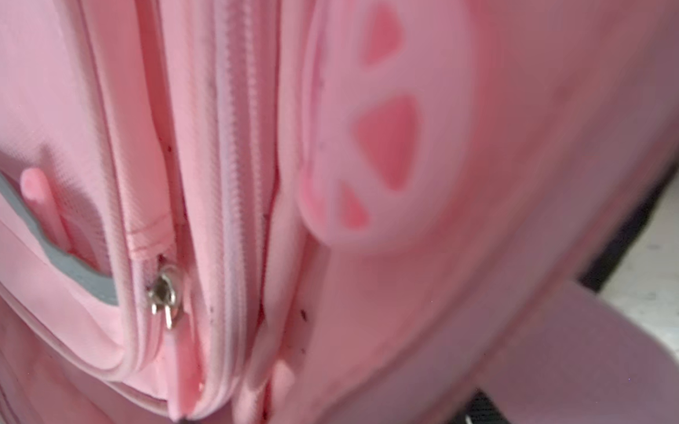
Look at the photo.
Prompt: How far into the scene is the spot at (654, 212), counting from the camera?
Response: Close to 4.6 in.

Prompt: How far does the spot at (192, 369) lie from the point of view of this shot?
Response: 4.5 in.

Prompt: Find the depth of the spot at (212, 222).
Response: 3.4 in, roughly.

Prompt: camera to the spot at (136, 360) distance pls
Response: Looks like 4.6 in.

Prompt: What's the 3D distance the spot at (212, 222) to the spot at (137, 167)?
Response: Roughly 1.0 in.

